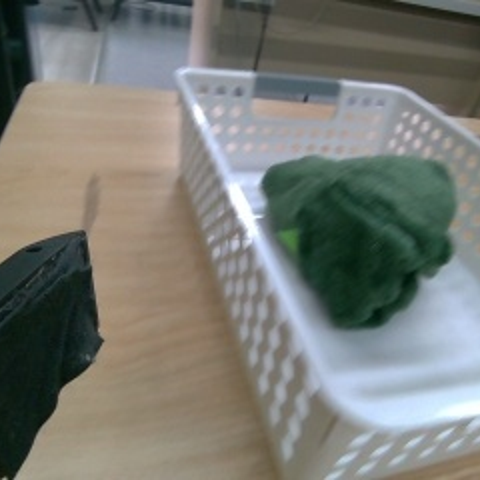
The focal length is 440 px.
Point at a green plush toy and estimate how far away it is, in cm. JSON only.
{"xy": [359, 211], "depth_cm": 23.9}
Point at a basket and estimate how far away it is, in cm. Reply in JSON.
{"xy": [395, 397], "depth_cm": 22.5}
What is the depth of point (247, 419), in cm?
20.1
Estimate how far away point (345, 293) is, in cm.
24.7
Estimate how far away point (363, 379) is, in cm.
23.0
